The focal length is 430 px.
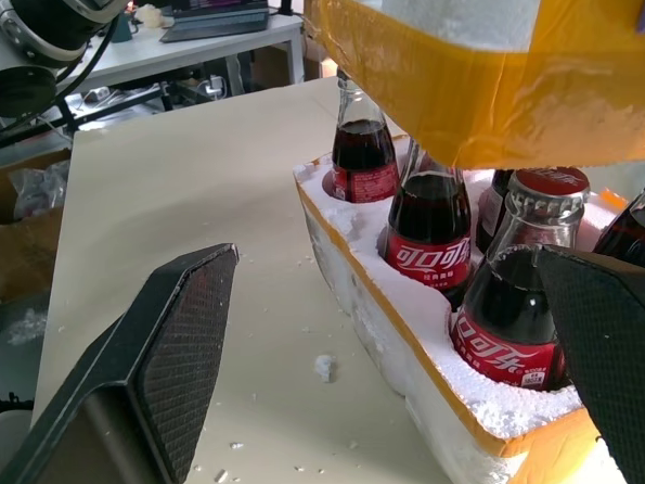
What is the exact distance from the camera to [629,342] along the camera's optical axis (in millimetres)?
68

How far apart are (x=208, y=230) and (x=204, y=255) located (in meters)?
0.38

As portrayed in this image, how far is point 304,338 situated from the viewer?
0.33 meters

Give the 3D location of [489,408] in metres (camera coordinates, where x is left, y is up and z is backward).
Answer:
(-0.069, -0.068, -0.177)

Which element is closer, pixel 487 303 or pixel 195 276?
pixel 195 276

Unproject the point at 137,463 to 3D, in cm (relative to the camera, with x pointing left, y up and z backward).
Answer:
(2.6, -3.1, -6.1)

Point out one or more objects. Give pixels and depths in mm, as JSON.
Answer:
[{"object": "box", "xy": [501, 73], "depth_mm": 89}, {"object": "bottle necks", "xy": [421, 164], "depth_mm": 225}]

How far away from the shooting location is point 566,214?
0.15 metres

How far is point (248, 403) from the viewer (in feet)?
0.96

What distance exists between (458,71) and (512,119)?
1.7cm

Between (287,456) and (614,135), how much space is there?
0.24 metres

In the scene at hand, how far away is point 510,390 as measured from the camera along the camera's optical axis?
0.595ft

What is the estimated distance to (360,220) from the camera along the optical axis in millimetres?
289

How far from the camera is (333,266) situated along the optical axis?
1.067ft

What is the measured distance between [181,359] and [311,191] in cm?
26.6

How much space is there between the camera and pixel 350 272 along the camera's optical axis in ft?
0.93

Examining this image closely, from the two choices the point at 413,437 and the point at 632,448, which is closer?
the point at 632,448

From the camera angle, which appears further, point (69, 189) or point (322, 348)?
point (69, 189)
